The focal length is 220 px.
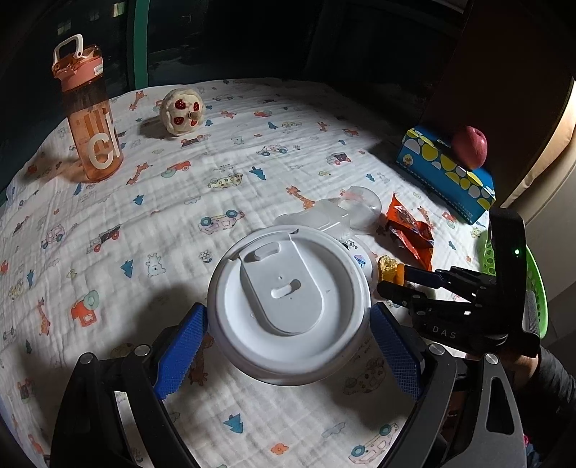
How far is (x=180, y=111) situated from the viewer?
28.6 cm

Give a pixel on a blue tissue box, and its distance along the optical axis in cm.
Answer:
(446, 169), 32.0 cm

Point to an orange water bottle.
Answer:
(90,119)

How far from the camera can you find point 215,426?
0.127 m

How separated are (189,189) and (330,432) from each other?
1.016ft

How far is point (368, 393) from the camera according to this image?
161 mm

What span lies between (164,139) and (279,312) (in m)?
0.375

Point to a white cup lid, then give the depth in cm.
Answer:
(288, 302), 10.5 cm

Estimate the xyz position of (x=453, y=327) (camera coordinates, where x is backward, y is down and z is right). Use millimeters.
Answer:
(-120, 60, 122)

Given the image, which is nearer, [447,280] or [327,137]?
[447,280]

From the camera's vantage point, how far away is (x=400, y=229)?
255 mm

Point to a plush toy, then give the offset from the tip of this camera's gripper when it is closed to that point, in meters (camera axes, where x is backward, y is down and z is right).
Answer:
(182, 112), offset (-0.157, -0.254, -0.173)

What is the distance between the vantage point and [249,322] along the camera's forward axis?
0.102 m

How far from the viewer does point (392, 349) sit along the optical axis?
0.267 ft

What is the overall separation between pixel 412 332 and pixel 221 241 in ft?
0.646

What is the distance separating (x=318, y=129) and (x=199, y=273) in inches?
15.06

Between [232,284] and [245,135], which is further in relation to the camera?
[245,135]

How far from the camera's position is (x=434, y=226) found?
0.310m

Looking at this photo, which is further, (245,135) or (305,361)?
(245,135)

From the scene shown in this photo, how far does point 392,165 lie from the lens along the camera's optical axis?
398 mm

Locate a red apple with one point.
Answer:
(470, 146)

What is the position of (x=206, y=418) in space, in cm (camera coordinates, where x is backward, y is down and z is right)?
(-13.0, 14.0, -6.5)
